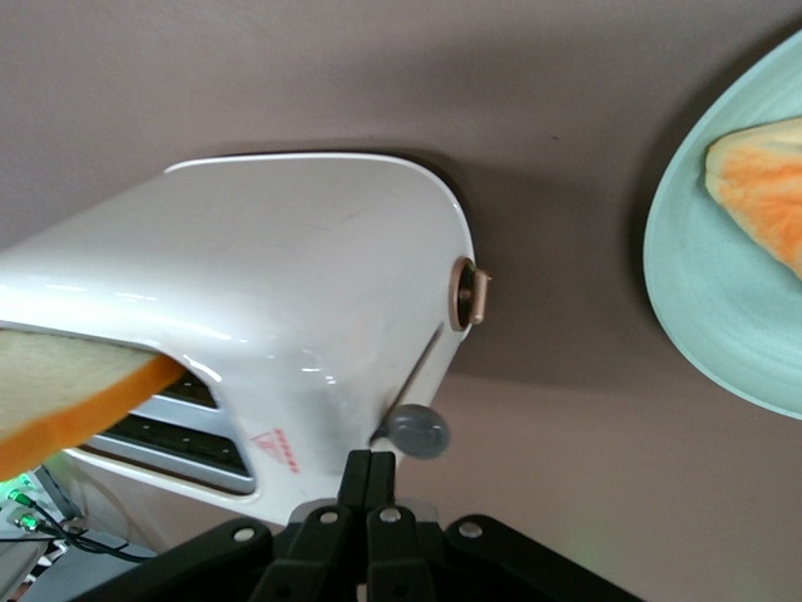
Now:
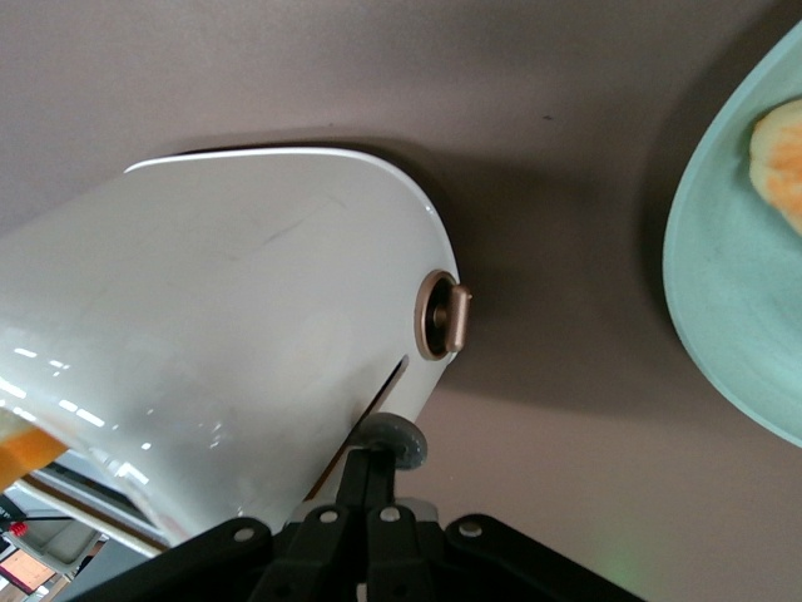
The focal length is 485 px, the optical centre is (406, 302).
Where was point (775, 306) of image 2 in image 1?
[722, 287]
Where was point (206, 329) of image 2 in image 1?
[315, 281]
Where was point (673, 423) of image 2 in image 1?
[643, 392]
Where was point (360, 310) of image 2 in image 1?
[415, 280]
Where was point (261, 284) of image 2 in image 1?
[347, 252]
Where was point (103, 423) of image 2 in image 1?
[243, 348]
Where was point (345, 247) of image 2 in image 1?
[401, 230]
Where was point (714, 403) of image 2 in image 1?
[676, 372]
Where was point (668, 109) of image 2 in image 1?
[646, 135]
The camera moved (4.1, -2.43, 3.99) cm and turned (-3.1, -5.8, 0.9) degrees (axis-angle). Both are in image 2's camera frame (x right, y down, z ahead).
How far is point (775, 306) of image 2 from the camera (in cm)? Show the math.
Same point in image 1: (722, 287)
Lens distortion: small
Corrected for the turn = (722, 287) rotated by (3.1, 5.8, -0.9) degrees = (798, 253)
Disparity in y = 253 − 306 = -53 px
Pixels from centre = 253 − 302 = -49 px
Depth = (focal length × move down − pixels from centre × move ahead) / disparity = (485 × (-2.43) − (-49) × 3.99) / (-53) = (-1178.55 − (-195.51)) / (-53) = -983.04 / (-53) = 18.5 cm
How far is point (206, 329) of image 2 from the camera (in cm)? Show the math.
Same point in image 1: (315, 281)
Lens distortion: small
Corrected for the turn = (315, 281) rotated by (3.1, 5.8, -0.9) degrees = (364, 256)
Disparity in x = 364 − 206 = 158 px
Pixels from centre = 364 − 406 = -42 px
Depth = (focal length × move right − pixels from centre × move ahead) / disparity = (485 × 4.1 − (-42) × 3.99) / 158 = (1988.5 − (-167.58)) / 158 = 2156.08 / 158 = 13.6 cm
